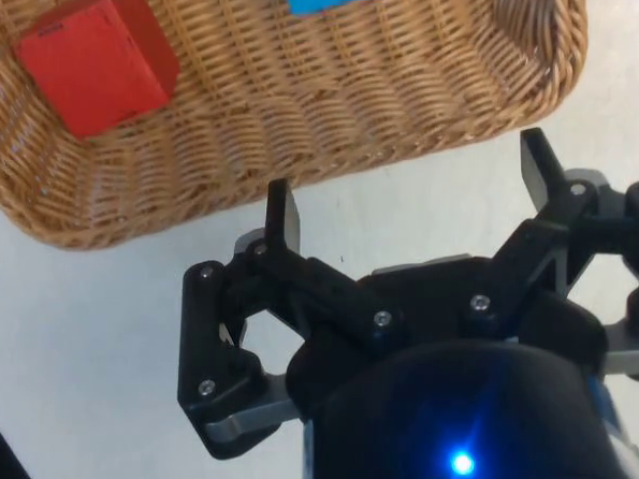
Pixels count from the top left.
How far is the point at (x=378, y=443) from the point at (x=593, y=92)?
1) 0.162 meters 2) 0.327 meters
2
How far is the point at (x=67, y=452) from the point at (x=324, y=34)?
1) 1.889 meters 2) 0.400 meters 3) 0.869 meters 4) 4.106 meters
2
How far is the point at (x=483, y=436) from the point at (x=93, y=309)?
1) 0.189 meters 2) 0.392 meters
2
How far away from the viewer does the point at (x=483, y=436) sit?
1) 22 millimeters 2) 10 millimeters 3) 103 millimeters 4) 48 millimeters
3
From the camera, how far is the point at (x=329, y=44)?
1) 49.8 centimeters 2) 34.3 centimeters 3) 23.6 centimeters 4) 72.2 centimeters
2
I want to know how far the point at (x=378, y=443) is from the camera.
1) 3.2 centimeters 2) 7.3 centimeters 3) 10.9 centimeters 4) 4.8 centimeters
3
